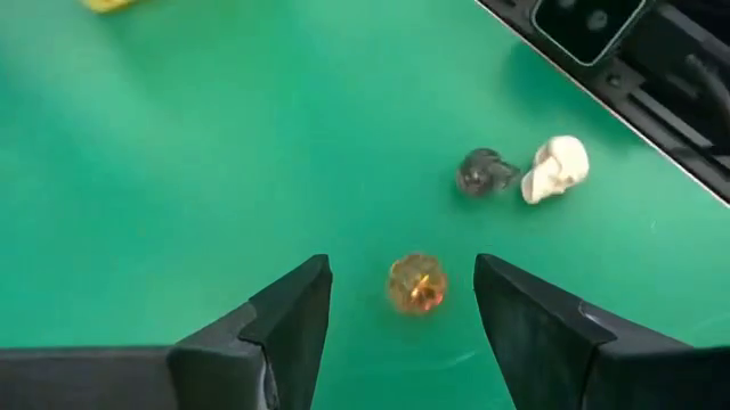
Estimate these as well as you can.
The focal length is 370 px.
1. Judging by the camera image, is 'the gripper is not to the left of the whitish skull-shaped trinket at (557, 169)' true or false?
False.
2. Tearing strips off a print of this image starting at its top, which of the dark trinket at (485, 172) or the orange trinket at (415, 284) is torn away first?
The dark trinket.
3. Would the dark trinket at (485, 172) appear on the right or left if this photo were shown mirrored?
Left.
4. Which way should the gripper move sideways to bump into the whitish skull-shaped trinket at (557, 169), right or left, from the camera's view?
Right.
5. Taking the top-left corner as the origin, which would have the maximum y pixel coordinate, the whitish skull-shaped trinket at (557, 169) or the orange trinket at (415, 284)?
The orange trinket.
